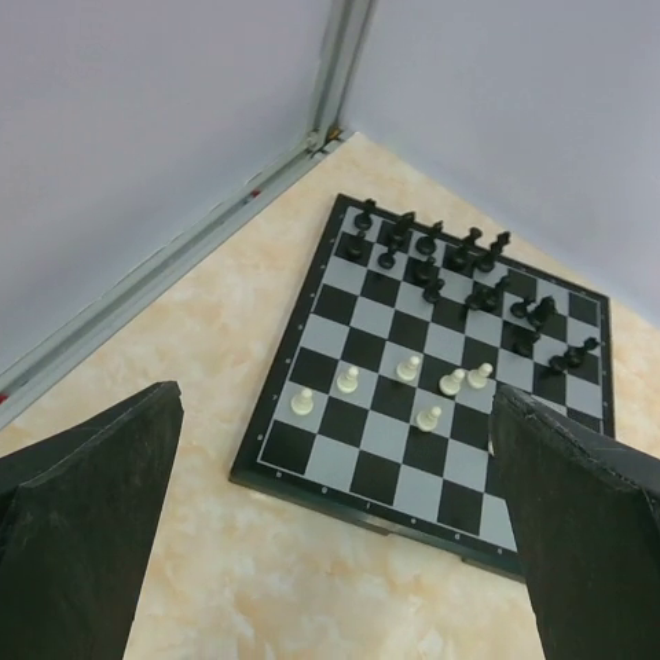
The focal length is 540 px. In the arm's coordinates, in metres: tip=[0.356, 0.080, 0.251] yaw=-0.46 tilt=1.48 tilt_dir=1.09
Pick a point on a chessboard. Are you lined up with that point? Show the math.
Chessboard: pixel (384, 475)
Where the gripper would land, going straight down: (237, 567)
Gap right in the picture: about 0.093 m
Gap up in the picture: about 0.062 m
Picture right, in the arm's axes = (cos(yaw), sin(yaw)) = (cos(-0.46), sin(-0.46)) = (0.896, -0.444)
Picture up, in the arm's axes = (-sin(yaw), cos(yaw)) = (0.444, 0.896)
Move = gap right * picture right + gap up * picture up = 0.093 * (0.896, -0.444) + 0.062 * (0.444, 0.896) = (0.111, 0.014) m
New position = tip + move = (0.356, 0.080) + (0.111, 0.014) = (0.467, 0.094) m
Distance to move = sqrt(0.111^2 + 0.014^2) = 0.112 m
Lined up (within 0.02 m)? 0.112 >= 0.02, so no
